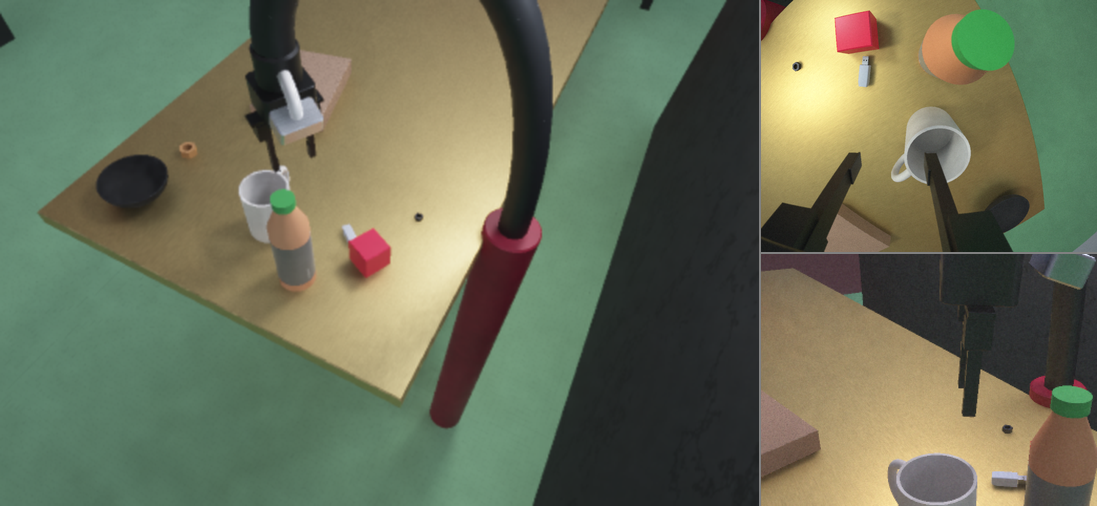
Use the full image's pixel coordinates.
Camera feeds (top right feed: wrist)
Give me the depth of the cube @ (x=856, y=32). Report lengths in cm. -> 17.3cm.
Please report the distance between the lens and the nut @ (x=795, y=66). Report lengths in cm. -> 20.9cm.
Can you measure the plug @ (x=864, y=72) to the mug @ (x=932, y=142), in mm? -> 141mm.
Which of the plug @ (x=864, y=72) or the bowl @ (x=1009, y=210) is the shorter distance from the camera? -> The plug.
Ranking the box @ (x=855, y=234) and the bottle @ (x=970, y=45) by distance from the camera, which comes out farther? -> The box.
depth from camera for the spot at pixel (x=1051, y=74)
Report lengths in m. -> 1.095m.
